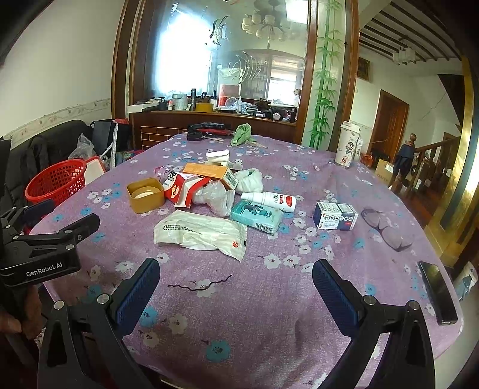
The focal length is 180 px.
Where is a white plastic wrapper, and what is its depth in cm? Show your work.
Position in the image: (201, 232)
Opposite edges: (157, 224), (246, 243)
Span in pixels = √((246 − 157)² + (243 − 224)²) = 91 px
True span ≈ 12.4 cm
Distance from the camera = focal length × true span / span in pixels = 180 × 12.4 / 91 = 24.5 cm
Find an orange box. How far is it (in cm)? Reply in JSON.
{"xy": [211, 172], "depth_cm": 31.5}
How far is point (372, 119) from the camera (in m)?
3.185
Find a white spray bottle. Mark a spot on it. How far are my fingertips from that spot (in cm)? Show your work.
Where the fingertips would meet: pixel (237, 257), depth ≈ 12.9 cm
White spray bottle: pixel (269, 200), depth ≈ 32.2 cm
Ahead = object depth − fingertip depth = 32.2 − 12.9 = 19.3 cm
Right of the fingertips ≈ 5.8 cm
Down from the fingertips ≈ -4.6 cm
Straight-line distance = √(ahead² + right² + down²) = √(19.3² + 5.8² + (-4.6)²) = 20.7 cm
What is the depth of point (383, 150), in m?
3.279
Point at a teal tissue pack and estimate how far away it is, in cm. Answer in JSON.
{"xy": [257, 217], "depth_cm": 27.5}
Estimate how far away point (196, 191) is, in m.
0.290
